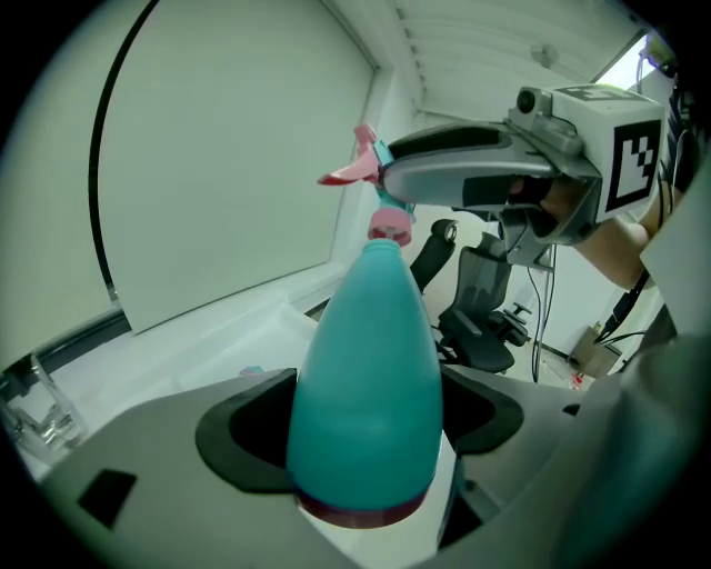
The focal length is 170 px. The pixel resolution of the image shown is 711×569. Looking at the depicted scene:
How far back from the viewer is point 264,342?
11.87 inches

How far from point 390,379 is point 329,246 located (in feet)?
6.181

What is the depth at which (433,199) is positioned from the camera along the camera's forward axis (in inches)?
3.25

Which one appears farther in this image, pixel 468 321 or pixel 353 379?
pixel 468 321

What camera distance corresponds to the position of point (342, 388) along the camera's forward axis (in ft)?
0.214

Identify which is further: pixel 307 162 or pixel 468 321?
pixel 307 162

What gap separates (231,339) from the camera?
10.63 inches

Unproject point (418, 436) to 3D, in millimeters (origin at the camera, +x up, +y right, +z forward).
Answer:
(-70, 27, 60)

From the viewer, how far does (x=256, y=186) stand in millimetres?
837

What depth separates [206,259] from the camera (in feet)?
2.462

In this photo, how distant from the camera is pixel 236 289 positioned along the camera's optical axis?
3.326ft

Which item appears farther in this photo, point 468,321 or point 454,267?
point 454,267

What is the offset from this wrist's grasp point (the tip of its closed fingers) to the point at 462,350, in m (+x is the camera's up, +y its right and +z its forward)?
(-0.371, 0.651, 0.841)

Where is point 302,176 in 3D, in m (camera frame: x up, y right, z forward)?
(0.824, -0.437, 1.104)

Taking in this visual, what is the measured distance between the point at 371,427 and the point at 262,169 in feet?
4.034

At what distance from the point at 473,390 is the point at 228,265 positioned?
122.7 centimetres

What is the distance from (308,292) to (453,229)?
51.66 inches

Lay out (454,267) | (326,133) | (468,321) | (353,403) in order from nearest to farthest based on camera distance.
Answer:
1. (353,403)
2. (468,321)
3. (326,133)
4. (454,267)

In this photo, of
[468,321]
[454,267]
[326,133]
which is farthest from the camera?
[454,267]

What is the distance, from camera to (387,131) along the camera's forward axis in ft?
4.627

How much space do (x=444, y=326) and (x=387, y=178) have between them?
126.7 cm

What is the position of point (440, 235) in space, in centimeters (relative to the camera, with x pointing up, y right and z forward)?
(36.6, 58.2, 113.4)

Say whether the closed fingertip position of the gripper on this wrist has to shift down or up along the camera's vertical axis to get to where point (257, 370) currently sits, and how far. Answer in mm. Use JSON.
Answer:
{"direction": "down", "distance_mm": 95}

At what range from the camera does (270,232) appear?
109.6 cm

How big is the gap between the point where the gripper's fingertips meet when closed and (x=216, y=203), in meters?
1.075

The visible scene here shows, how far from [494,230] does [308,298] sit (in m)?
2.293

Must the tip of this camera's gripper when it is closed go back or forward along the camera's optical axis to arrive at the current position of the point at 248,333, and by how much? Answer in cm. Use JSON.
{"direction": "forward", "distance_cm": 19.1}
